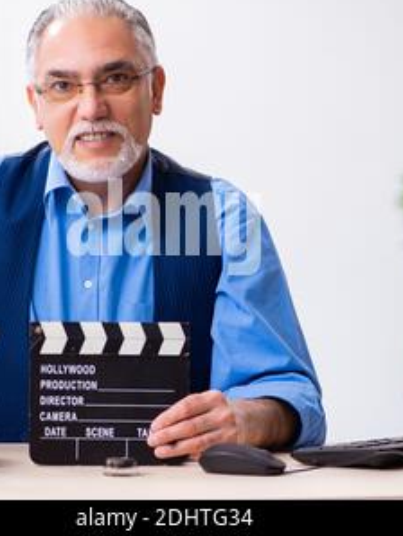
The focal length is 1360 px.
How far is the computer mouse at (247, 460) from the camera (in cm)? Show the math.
Edge pixels: (198, 460), (285, 464)
Physical size ≈ 11.6 cm
Size in the image = √((285 − 198)² + (464 − 460)²) = 87 px
Distance from the camera = focal length × physical size ÷ size in the image = 1360 × 11.6 ÷ 87 = 181.3 cm
